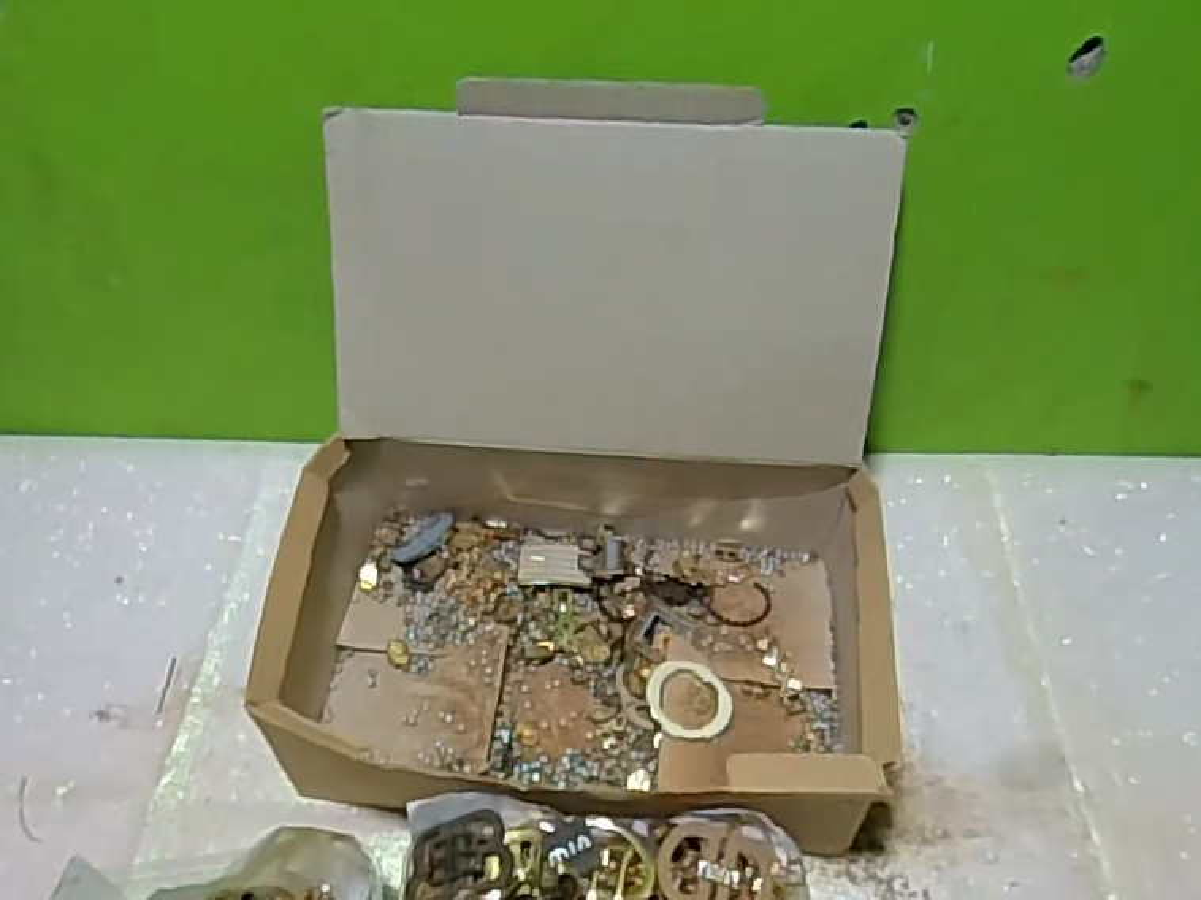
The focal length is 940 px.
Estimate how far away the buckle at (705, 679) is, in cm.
55.5
